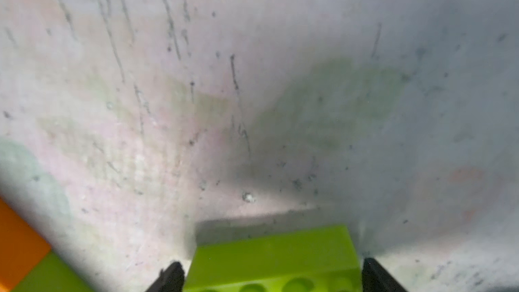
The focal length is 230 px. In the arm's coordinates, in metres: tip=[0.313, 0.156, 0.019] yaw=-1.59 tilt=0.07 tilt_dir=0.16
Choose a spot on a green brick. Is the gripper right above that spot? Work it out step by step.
Green brick: at (276, 283)
Spot straight below the gripper: (268, 268)
Offset right in the image ≈ 0.004 m
Offset up in the image ≈ 0.006 m (measured parallel to the ground, though from here the point appears below the landing spot)
Image right, in the arm's axes = (cos(yaw), sin(yaw)) = (cos(-1.59), sin(-1.59)) = (-0.019, -1.000)
Image up, in the arm's axes = (-sin(yaw), cos(yaw)) = (1.000, -0.019)
Move = offset right · image right + offset up · image up = 0.004 · (-0.019, -1.000) + 0.006 · (1.000, -0.019) = (0.006, -0.004) m
Goal = tip + move = (0.313, 0.156) + (0.006, -0.004) = (0.319, 0.152) m
Length of the move = √(0.006² + (-0.004)²) = 0.007 m
Lined up (within 0.02 m)? 0.007 < 0.02, so yes
